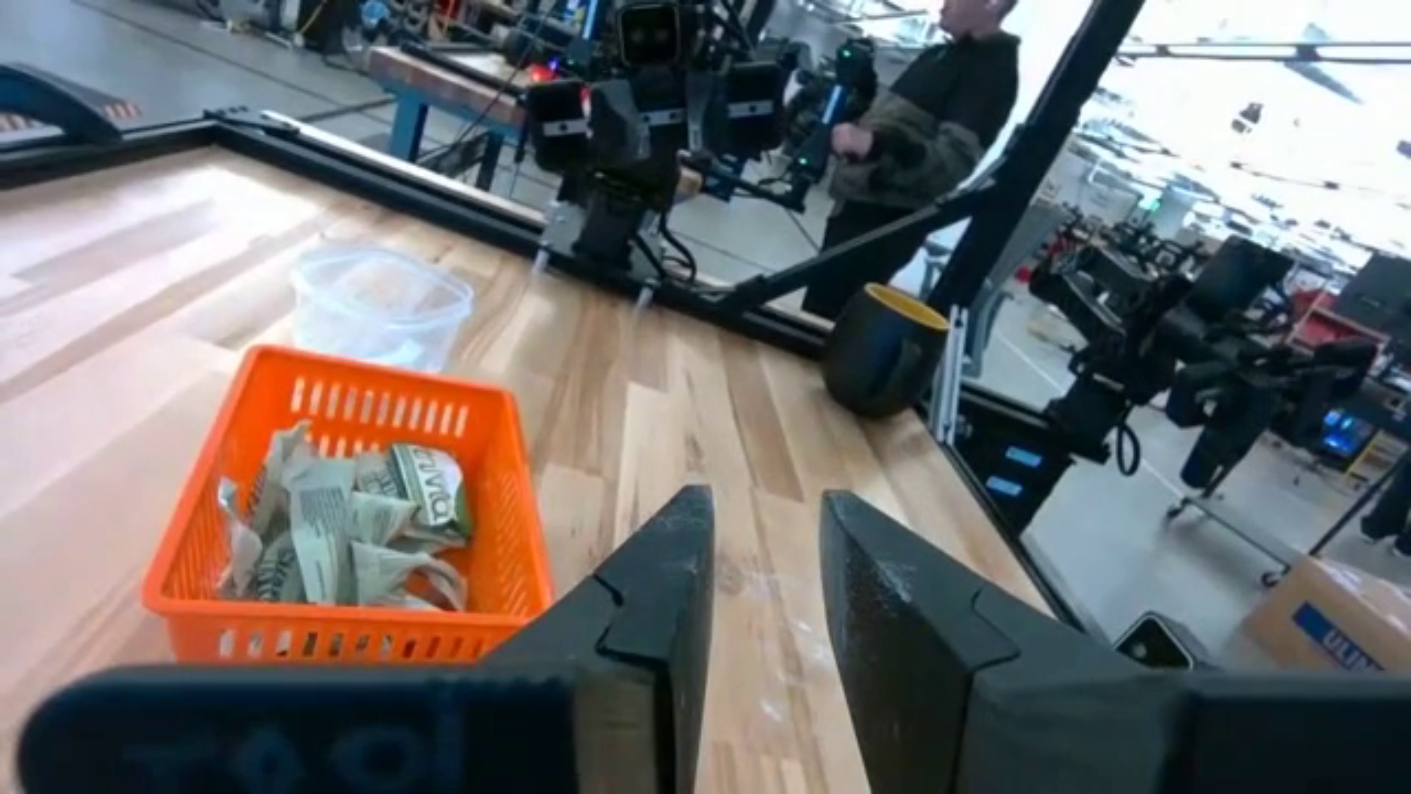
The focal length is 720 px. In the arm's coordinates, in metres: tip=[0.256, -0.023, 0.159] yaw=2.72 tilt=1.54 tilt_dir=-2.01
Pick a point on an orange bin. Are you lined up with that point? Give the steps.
Orange bin: at (369, 406)
Going straight down, the gripper lands: below the picture
Offset right in the picture: about -0.130 m
Offset up in the picture: about 0.200 m
Picture right, in the arm's axes = (cos(yaw), sin(yaw)) = (cos(2.72), sin(2.72)) = (-0.912, 0.409)
Picture up, in the arm's axes = (-sin(yaw), cos(yaw)) = (-0.409, -0.912)
Move = offset right * picture right + offset up * picture up = -0.130 * (-0.912, 0.409) + 0.200 * (-0.409, -0.912) = (0.037, -0.236) m
Target = tip + move = (0.256, -0.023) + (0.037, -0.236) = (0.293, -0.259) m
Length of the move = sqrt(0.037^2 + (-0.236)^2) = 0.239 m
Lined up (within 0.02 m)? 0.239 >= 0.02, so no
